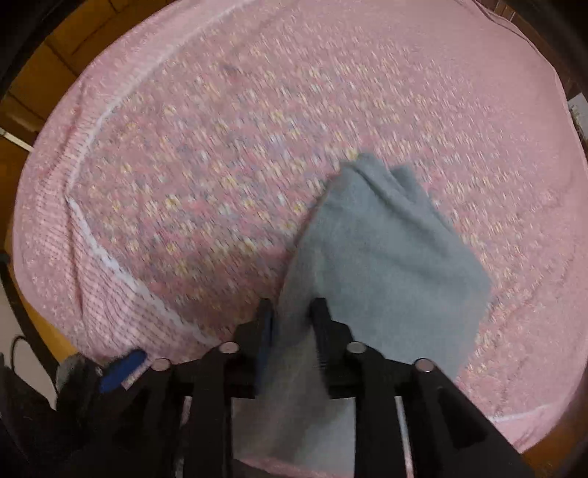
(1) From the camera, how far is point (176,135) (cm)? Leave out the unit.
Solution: 16.3
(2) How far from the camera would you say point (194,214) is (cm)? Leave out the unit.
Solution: 15.8
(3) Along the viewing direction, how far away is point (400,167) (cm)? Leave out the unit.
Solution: 16.6
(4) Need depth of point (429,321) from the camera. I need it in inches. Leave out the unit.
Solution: 5.8
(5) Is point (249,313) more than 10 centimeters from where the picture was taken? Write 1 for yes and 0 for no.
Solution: 1
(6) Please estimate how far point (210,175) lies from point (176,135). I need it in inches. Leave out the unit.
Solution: 2.2
